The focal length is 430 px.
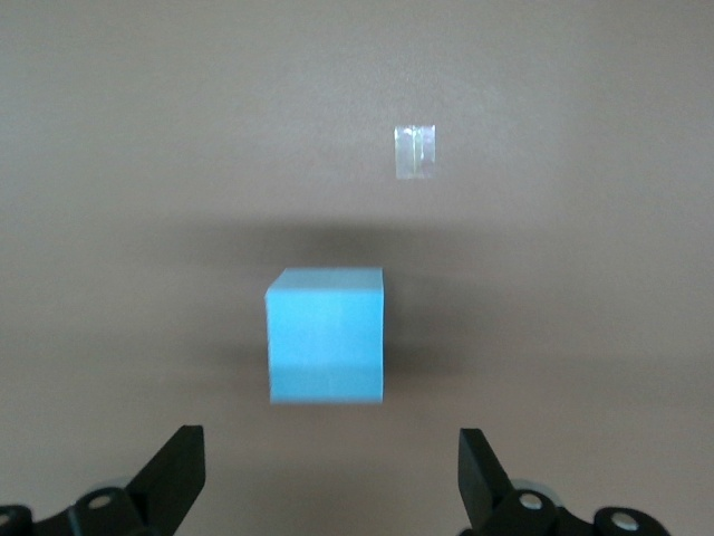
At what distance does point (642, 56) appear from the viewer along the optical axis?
0.248m

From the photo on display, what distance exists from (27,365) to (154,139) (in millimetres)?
183

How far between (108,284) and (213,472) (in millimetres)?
153

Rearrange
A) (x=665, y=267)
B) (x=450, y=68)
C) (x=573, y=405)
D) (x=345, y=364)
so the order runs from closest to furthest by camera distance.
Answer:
(x=345, y=364), (x=450, y=68), (x=665, y=267), (x=573, y=405)

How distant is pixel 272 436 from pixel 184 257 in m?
0.138

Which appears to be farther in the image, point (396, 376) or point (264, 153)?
point (396, 376)

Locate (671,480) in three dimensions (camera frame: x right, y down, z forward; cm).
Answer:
(22.3, 14.9, 30.8)

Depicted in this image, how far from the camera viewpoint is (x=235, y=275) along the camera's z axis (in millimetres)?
280

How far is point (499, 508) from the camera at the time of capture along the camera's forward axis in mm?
102

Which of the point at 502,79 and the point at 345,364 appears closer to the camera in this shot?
the point at 345,364

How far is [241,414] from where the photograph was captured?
302 millimetres

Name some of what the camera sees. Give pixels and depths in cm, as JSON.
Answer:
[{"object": "block", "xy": [326, 335], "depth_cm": 22.7}]

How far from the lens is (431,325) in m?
0.286

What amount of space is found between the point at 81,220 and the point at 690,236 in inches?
15.18

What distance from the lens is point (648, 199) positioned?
0.265 m

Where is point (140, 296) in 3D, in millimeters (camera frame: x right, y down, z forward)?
(-146, 16, 284)

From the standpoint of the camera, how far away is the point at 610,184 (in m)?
0.264

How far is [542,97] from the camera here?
0.254 m
